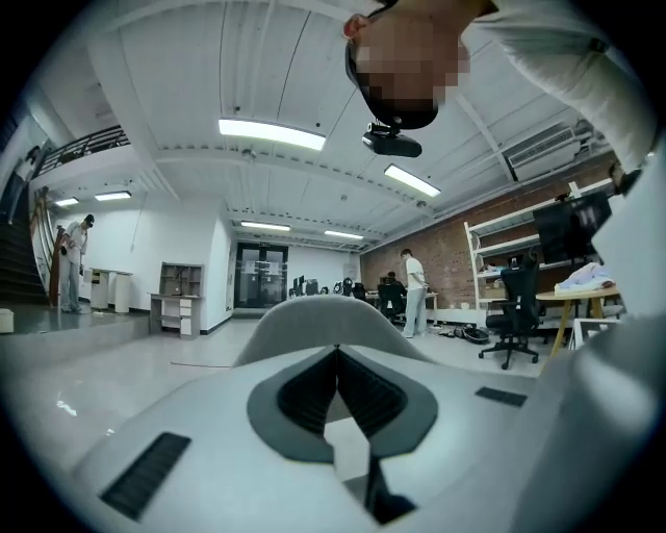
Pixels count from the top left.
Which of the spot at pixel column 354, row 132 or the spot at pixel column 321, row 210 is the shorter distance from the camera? The spot at pixel column 354, row 132.
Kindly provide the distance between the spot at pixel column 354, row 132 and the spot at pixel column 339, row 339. 2.47m.
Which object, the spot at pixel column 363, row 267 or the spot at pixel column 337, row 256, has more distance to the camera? The spot at pixel column 363, row 267.
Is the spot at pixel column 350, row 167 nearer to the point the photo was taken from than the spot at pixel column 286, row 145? No.
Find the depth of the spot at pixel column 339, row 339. 0.30m.
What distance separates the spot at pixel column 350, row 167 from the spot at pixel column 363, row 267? 4.25m.
